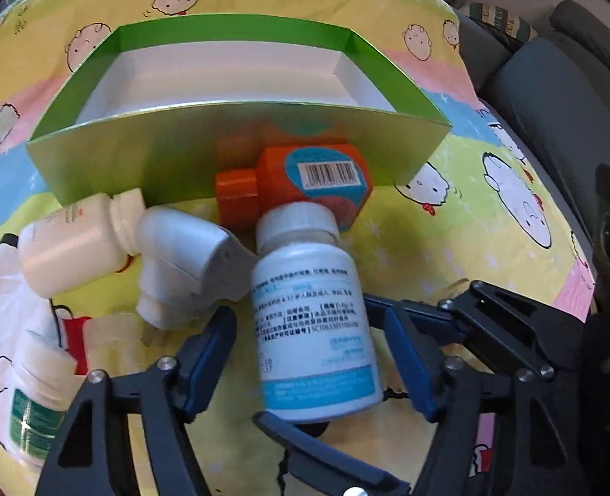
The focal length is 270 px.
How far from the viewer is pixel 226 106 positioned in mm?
106

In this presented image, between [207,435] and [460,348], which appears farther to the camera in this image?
[460,348]

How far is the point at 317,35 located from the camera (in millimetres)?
238

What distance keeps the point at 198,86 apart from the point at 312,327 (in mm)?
259

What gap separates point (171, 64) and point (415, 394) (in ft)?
1.14

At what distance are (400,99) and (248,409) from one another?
25.7 cm

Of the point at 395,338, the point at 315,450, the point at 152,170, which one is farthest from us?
the point at 152,170

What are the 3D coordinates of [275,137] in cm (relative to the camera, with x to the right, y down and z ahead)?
(-1.6, -5.9, 13.2)

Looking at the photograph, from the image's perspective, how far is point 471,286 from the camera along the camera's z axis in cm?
11.9

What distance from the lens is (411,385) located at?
0.255 feet

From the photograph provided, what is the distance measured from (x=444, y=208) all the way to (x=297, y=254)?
0.565 ft

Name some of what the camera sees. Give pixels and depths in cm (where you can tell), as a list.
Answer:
- grey sofa (571, 104)
- orange bottle (312, 181): 12.7 cm
- white plug adapter (183, 259): 9.4 cm

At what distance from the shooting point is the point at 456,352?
14.8 centimetres

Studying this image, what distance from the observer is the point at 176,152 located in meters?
0.12

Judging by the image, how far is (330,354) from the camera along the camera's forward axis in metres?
0.09

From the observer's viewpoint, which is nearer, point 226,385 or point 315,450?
point 315,450

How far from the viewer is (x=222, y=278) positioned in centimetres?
11.5

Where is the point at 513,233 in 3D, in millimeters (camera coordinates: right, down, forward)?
(234, -15, 230)
